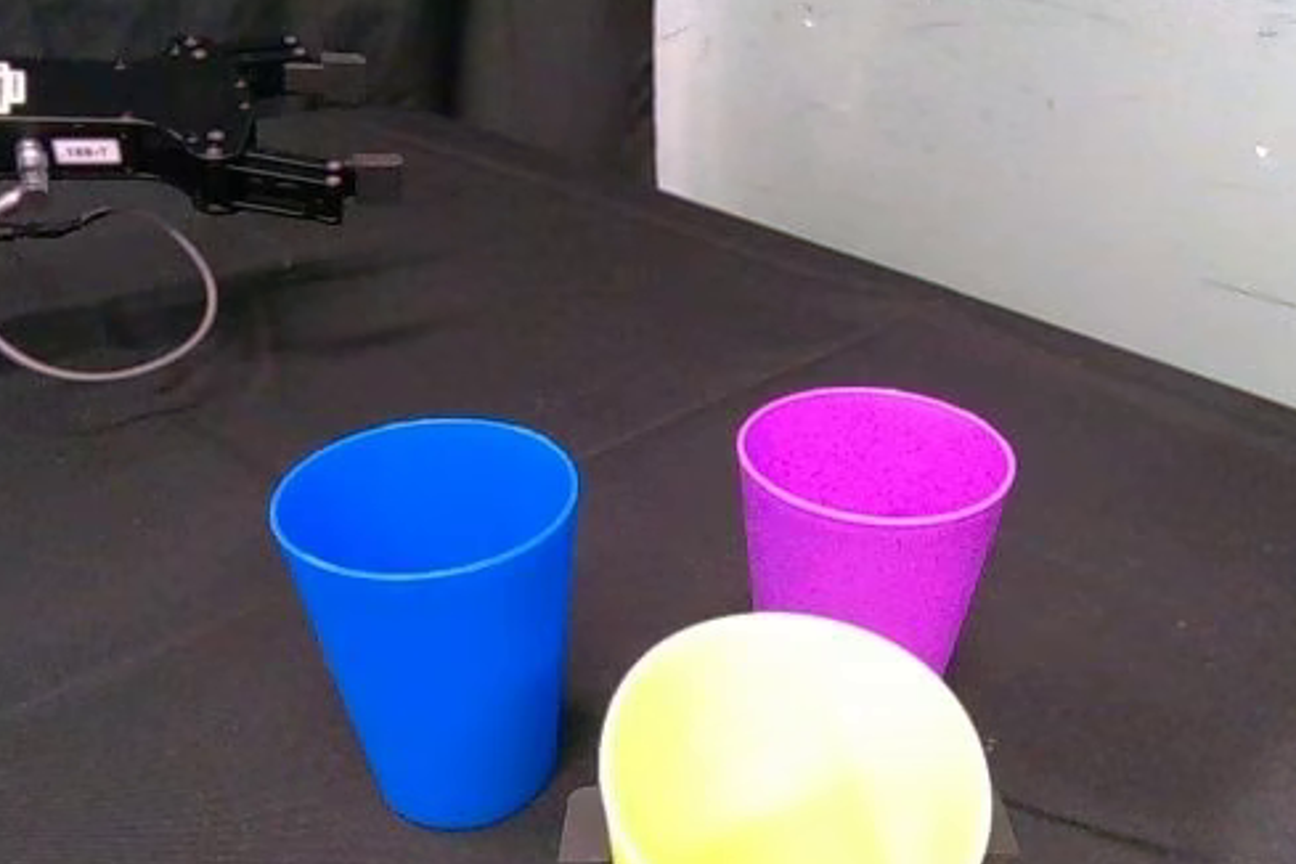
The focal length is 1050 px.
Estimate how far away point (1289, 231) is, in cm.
66.0
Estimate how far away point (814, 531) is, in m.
0.221
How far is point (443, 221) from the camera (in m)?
0.627
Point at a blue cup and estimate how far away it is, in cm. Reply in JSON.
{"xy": [435, 613], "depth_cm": 20.0}
